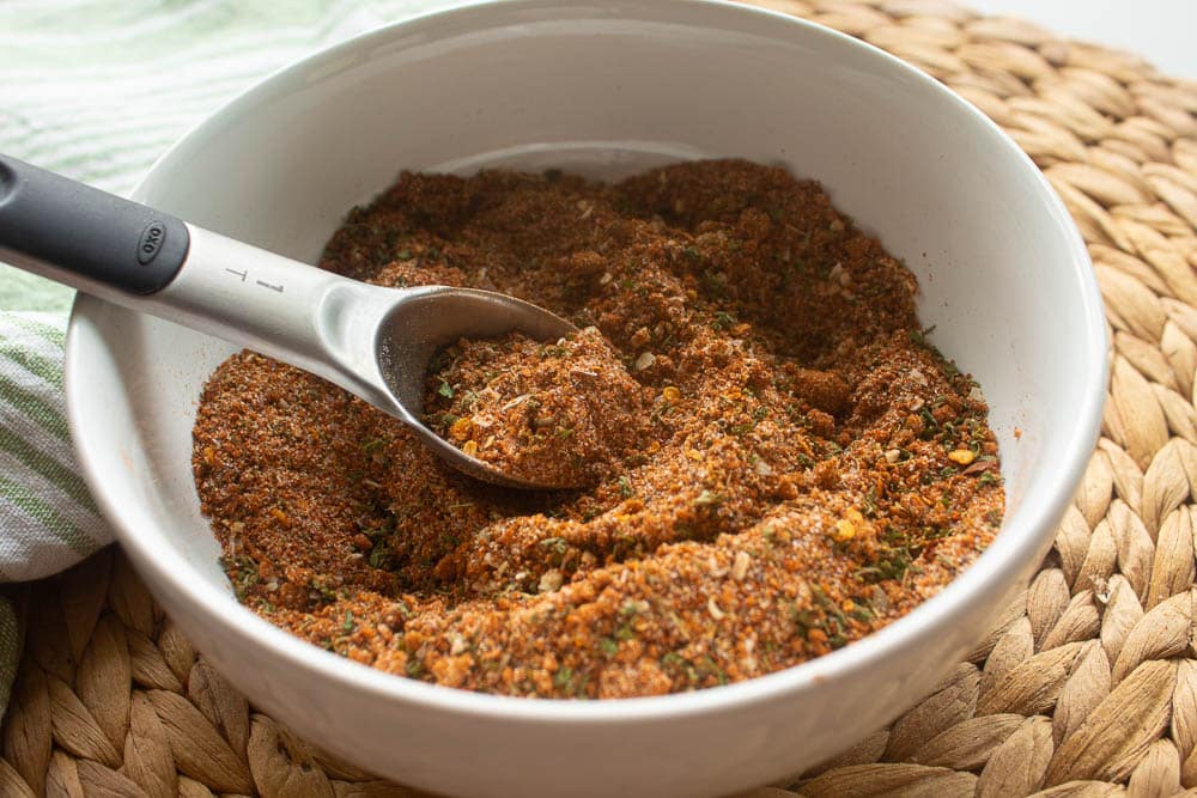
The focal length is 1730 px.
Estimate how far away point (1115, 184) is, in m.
0.426
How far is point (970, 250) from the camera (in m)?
0.365
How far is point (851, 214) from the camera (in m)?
0.388
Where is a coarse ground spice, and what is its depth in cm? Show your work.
Location: (691, 477)
Endpoints: (200, 495), (978, 400)
Size in pixels = sqrt((978 - 200)**2 + (495 - 400)**2) = 784 px
True size ~ 15.5 cm
Distance from the camera = focal length * true size / size in pixels = 1730 * 15.5 / 784 = 34.2 cm
